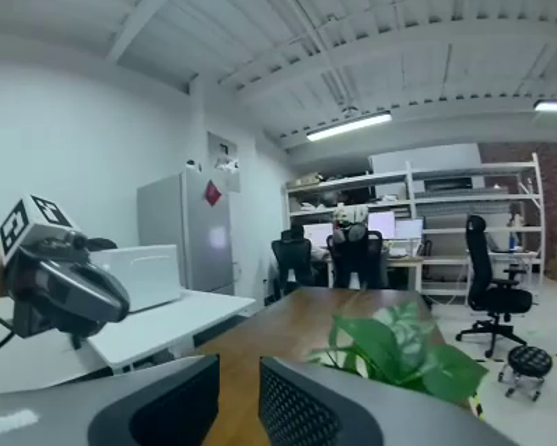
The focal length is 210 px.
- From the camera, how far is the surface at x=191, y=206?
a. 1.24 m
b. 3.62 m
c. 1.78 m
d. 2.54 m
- a
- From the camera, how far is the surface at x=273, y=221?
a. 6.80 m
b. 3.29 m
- b
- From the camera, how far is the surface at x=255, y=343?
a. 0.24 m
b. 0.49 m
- b
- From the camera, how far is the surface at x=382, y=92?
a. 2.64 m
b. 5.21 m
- a
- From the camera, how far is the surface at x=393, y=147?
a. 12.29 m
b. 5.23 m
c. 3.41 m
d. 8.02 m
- c
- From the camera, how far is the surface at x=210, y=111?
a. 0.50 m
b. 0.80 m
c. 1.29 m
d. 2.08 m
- d
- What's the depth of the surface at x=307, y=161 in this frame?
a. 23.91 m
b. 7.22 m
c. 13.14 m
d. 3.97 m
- d
